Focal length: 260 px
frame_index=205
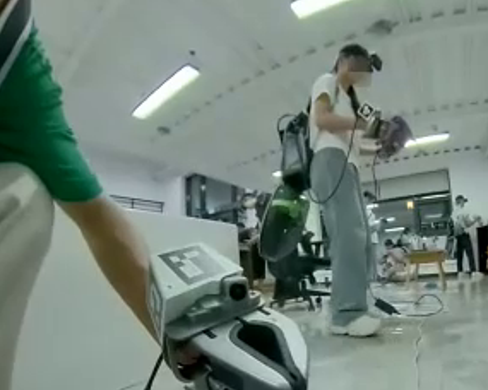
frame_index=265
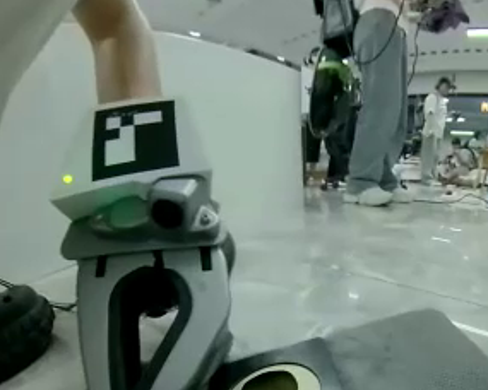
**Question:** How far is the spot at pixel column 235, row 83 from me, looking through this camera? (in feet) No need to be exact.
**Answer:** Roughly 3 feet

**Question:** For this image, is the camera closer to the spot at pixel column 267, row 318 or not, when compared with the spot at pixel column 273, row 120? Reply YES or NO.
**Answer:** YES

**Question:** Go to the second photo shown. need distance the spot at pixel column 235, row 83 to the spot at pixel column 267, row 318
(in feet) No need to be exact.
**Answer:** Roughly 3 feet

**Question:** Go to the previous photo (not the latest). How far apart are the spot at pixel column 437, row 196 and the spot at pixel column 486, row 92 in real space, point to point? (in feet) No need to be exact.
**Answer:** Roughly 7 feet

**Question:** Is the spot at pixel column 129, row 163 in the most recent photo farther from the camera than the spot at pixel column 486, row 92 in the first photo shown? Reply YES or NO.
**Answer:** NO

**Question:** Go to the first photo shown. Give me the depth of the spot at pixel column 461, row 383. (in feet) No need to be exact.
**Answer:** Roughly 1 foot

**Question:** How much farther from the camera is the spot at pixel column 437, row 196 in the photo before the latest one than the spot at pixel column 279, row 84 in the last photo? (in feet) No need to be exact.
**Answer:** 11 feet

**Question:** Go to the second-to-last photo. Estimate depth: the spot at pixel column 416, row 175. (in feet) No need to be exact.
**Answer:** Roughly 16 feet

